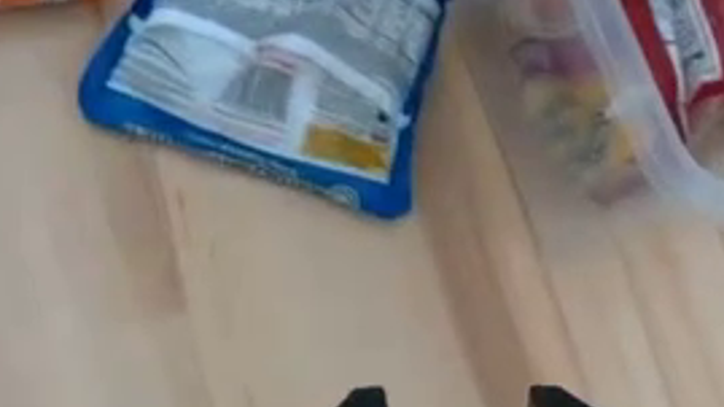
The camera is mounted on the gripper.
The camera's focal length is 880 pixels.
Input: What's the length of the vector from the surface at <469, 265> to the surface at <563, 324>? Tell me briefly.
Output: approx 5.2 centimetres
Input: Give me the depth of the surface at <563, 324>. Answer in a sentence.
Output: The surface at <563, 324> sits about 39.9 centimetres away.
Input: Give me the depth of the surface at <469, 265>. Answer in a sentence.
Output: The depth is 40.0 centimetres.
Input: is the camera less than 80 centimetres away from the surface at <604, 308>
(Y/N)
Output: Y
Input: Given 20 centimetres, is the surface at <219, 300> nearer the camera than that? (Y/N)
Output: N
